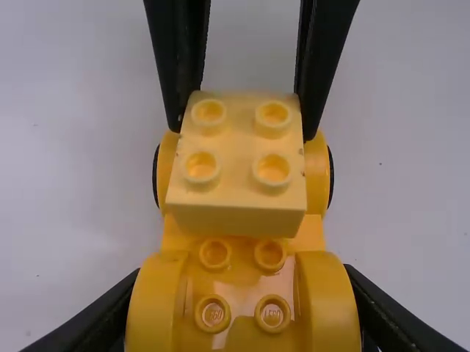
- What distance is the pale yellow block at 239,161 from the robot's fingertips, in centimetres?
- About 4.6 cm.
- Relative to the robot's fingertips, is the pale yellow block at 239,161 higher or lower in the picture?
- Higher.
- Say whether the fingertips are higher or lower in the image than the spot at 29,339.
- Higher.
